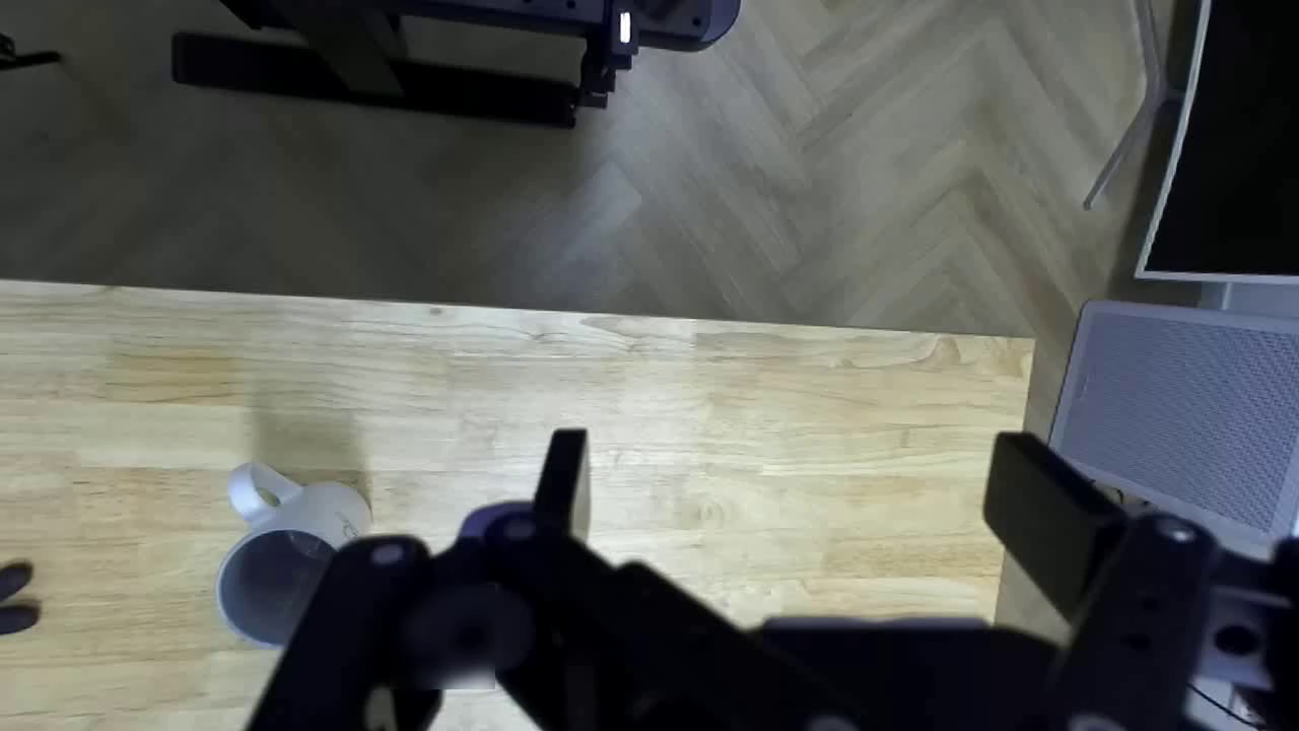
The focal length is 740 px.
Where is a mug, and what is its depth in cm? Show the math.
Location: (304, 519)
Opposite edges: (263, 645), (302, 487)
Span in pixels = sqrt((302 - 263)^2 + (645 - 487)^2) = 163 px
Actual span ≈ 11.1 cm
Distance = focal length * actual span / span in pixels = 740 * 11.1 / 163 = 50.4 cm
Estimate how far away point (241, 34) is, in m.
1.15
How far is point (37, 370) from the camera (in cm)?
54.7
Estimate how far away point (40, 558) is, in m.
0.57
